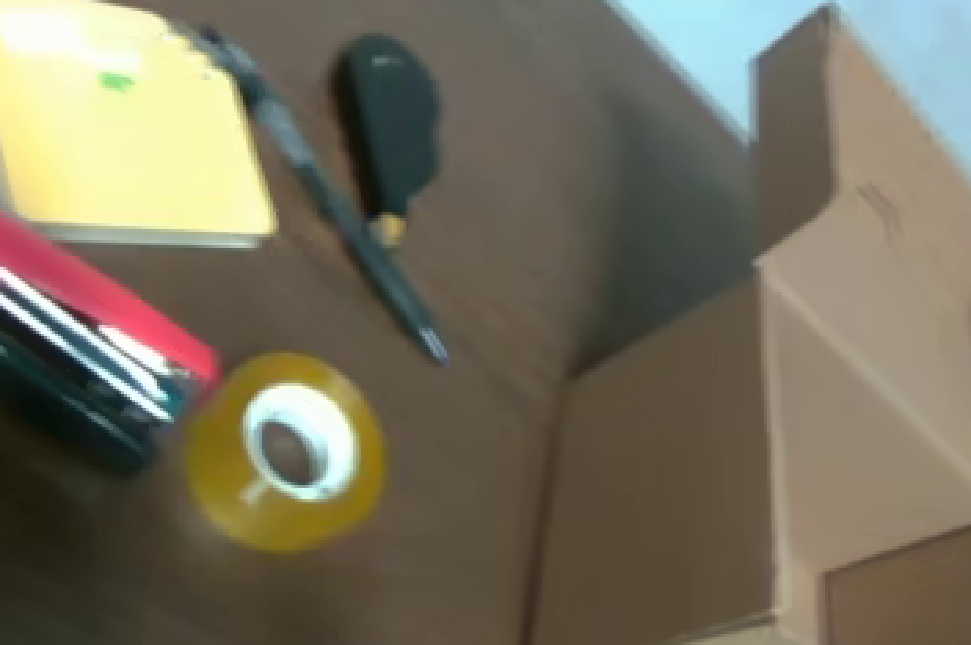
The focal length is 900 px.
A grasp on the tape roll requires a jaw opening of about 5.4cm.
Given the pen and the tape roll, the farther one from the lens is the pen.
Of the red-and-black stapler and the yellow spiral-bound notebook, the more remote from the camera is the yellow spiral-bound notebook.
